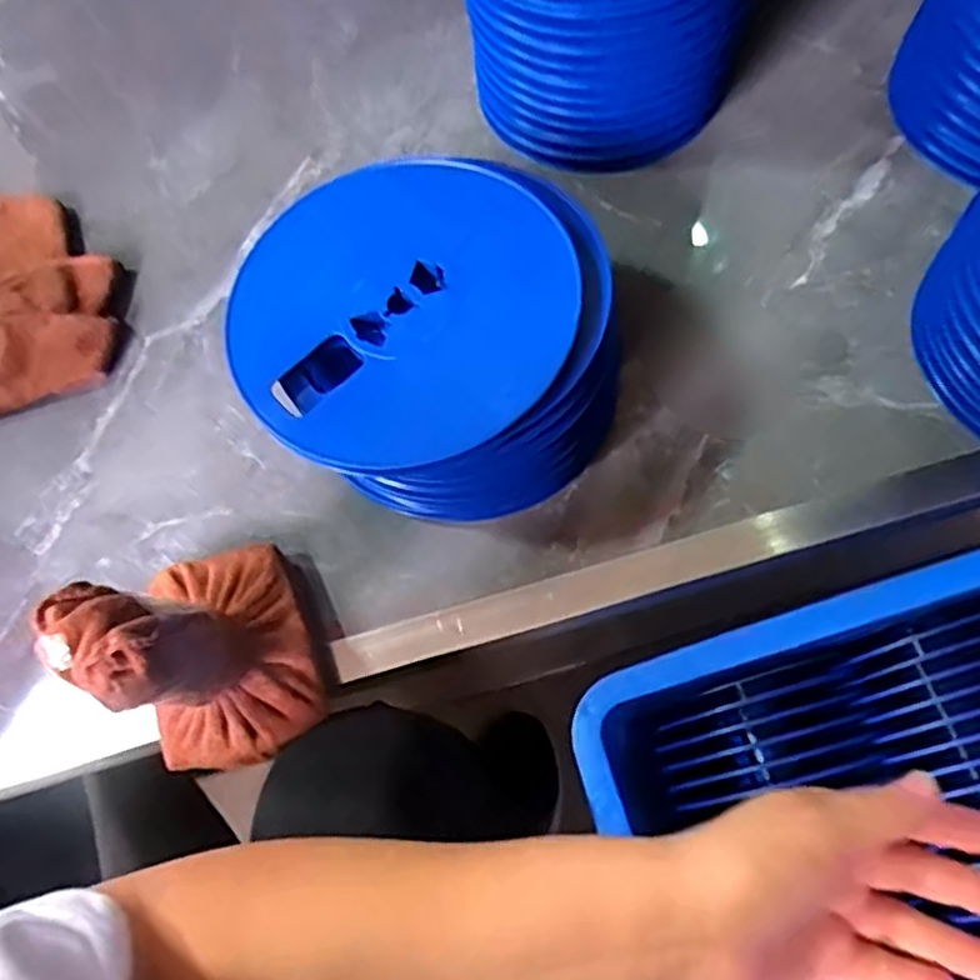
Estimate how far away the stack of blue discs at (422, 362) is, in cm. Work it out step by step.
Edge pixels: (224, 348), (620, 348)
Real span ≈ 21.5 cm
Span in the image = 620 - 224 = 396 px
Focal length ≈ 780 px
Depth = focal length × real span / span in the image = 780 × 21.5 / 396 = 42.3 cm
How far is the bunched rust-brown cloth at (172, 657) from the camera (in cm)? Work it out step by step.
Edge pixels: (42, 664), (306, 608)
Real span ≈ 13.3 cm
Span in the image = √((306 - 42)² + (664 - 608)²) = 270 px
Depth = focal length × real span / span in the image = 780 × 13.3 / 270 = 38.4 cm
